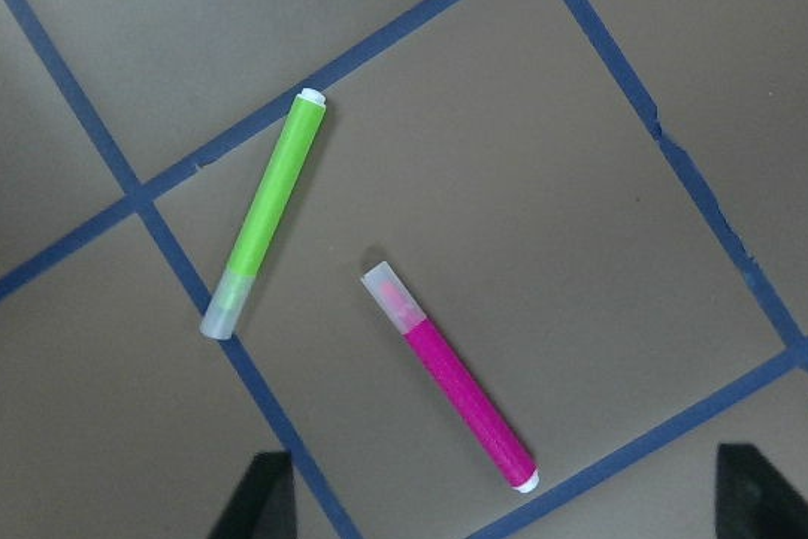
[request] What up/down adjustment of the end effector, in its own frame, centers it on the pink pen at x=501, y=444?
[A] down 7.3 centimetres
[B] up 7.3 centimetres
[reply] [A]
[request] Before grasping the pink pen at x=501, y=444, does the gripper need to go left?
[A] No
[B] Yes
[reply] [A]
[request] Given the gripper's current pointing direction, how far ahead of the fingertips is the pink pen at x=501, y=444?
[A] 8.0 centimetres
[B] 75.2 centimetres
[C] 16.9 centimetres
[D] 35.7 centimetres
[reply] [C]
